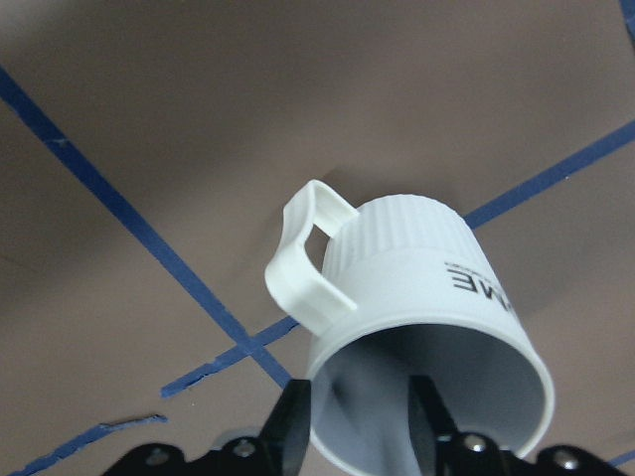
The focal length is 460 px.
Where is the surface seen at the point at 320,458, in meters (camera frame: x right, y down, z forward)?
(0.002, 0.147, 0.306)

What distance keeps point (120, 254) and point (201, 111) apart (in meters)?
0.084

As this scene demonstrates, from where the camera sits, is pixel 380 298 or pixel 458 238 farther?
pixel 458 238

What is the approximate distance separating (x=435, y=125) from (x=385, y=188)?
37 millimetres

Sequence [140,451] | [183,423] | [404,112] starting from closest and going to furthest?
1. [140,451]
2. [404,112]
3. [183,423]

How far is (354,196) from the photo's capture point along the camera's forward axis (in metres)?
0.224

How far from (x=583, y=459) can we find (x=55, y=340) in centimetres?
24.9

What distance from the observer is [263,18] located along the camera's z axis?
18.7 cm

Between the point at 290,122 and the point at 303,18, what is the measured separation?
1.67 inches

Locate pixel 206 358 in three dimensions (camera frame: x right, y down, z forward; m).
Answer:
(-0.063, 0.068, 0.261)

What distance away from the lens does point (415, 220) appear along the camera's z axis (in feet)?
0.618

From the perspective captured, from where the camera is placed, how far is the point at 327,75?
19.8 centimetres

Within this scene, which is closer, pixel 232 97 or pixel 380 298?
pixel 380 298

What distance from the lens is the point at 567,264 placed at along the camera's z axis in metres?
0.250

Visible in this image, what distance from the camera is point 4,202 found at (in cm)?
21.3

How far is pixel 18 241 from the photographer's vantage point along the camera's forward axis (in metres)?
0.222

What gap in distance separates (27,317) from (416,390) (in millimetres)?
207

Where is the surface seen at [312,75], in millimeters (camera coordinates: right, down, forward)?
(-2, -70, 197)

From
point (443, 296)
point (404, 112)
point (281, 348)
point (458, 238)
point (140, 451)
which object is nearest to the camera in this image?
point (140, 451)

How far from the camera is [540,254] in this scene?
0.807 feet

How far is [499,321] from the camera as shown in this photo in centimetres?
14.5

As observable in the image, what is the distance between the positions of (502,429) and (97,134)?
0.209m

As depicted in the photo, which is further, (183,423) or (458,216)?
(183,423)
